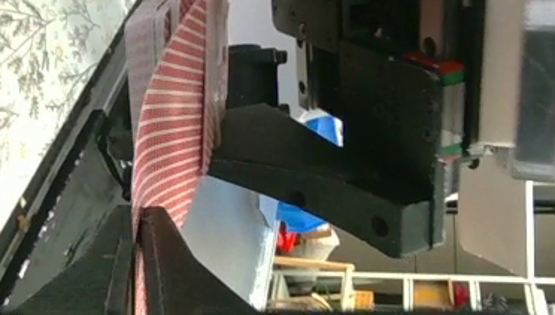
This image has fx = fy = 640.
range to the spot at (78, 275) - 0.094 m
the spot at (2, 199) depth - 0.413 m
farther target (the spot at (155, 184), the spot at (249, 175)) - the spot at (249, 175)
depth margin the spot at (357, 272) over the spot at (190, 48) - 4.555 m
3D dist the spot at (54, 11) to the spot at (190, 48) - 0.342 m
